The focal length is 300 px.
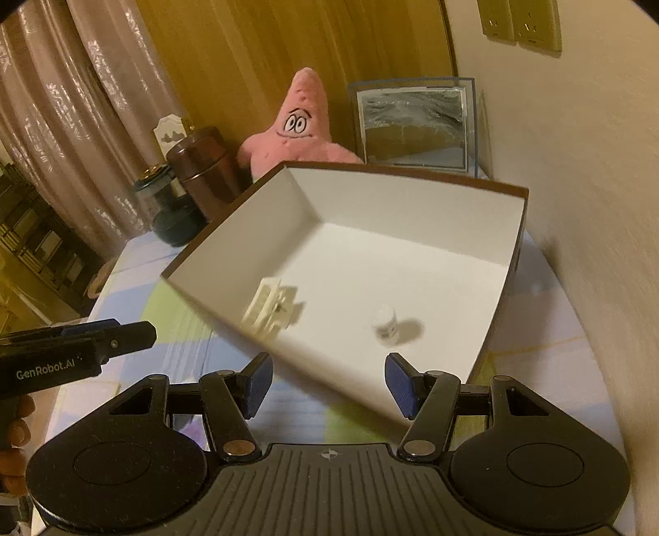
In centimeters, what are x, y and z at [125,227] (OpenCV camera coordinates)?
(-130.6, -37.6, 165.8)

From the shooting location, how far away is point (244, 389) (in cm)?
9.7

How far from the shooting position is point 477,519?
0.036 m

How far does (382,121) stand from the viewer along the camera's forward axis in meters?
0.460

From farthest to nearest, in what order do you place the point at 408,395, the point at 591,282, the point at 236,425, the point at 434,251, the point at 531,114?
the point at 434,251 → the point at 531,114 → the point at 591,282 → the point at 408,395 → the point at 236,425

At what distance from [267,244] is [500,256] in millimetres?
321

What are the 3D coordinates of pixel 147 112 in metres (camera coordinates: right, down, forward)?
(-0.898, -0.864, 1.160)

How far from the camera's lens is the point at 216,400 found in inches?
3.01

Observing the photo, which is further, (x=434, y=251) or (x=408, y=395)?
(x=434, y=251)

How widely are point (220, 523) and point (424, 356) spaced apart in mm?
288

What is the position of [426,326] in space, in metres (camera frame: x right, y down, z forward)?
(0.107, 0.044, 0.318)

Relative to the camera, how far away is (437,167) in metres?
0.459

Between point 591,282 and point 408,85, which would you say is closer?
point 591,282

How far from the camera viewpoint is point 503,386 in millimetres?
78

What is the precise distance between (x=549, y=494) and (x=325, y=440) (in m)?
0.263

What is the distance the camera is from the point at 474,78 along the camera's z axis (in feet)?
1.220

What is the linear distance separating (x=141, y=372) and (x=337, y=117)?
0.540m

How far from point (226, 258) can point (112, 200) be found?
65.98 inches

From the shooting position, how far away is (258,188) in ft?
1.345

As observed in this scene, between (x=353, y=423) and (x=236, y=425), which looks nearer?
(x=236, y=425)

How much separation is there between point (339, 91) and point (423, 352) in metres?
0.447

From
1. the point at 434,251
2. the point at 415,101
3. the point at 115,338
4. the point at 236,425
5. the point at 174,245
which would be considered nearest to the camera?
the point at 236,425

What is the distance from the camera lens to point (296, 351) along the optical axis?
0.348m
